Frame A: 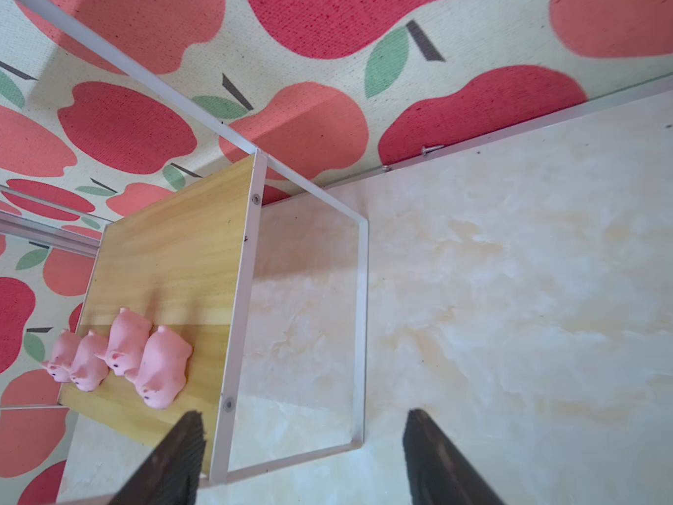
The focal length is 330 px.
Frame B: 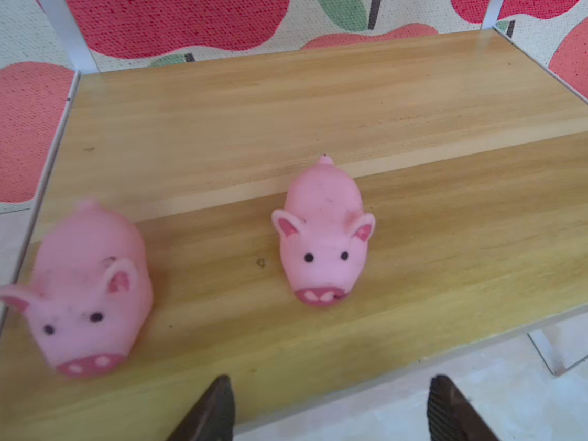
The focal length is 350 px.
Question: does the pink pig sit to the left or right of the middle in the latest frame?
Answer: Left

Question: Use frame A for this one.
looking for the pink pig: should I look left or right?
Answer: Left

